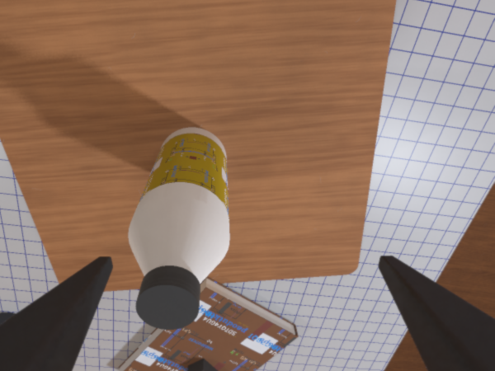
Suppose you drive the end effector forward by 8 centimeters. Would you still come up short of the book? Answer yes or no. yes
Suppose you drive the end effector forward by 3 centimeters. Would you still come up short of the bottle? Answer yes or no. yes
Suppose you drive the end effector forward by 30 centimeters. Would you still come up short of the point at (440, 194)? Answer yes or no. no
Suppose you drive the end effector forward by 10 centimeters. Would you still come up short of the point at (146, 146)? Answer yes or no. yes
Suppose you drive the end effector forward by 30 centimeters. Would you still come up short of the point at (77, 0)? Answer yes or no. no
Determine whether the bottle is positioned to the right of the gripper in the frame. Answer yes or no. no
